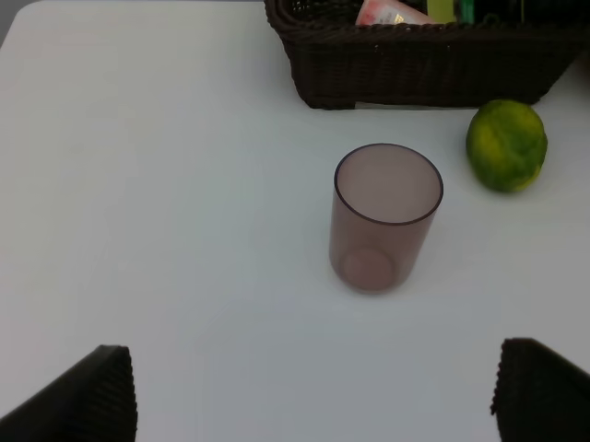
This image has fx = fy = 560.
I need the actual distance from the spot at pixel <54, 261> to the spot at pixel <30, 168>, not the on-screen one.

The spot at pixel <30, 168> lies at a distance from the spot at pixel <54, 261> of about 10.3cm.

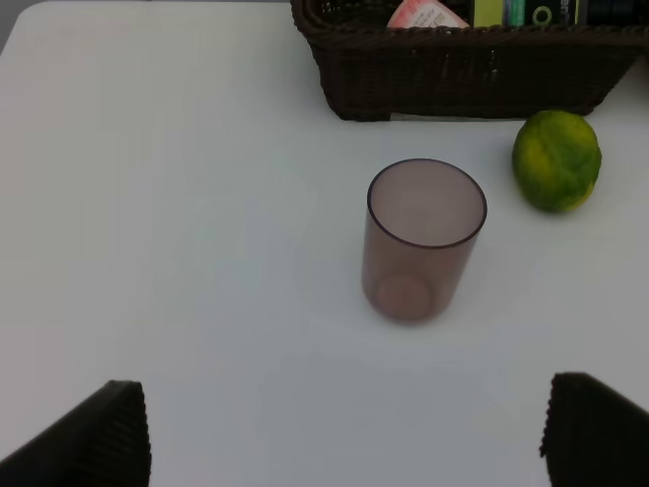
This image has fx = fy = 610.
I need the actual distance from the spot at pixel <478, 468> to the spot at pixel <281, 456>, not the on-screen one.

The spot at pixel <281, 456> lies at a distance from the spot at pixel <478, 468> of about 11.1cm.

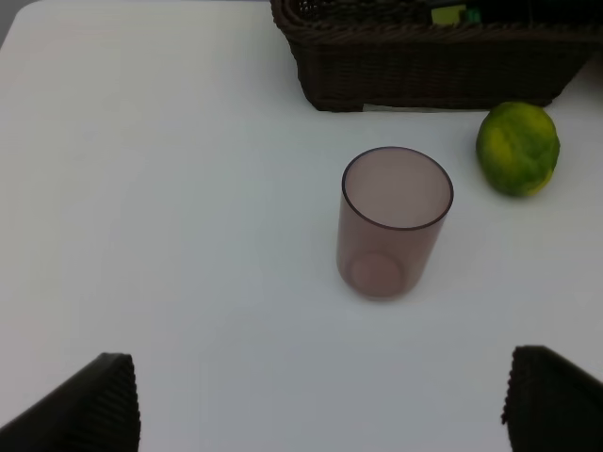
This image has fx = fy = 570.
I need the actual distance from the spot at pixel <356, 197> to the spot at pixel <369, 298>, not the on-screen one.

The spot at pixel <369, 298> lies at a distance from the spot at pixel <356, 197> of about 8.8cm.

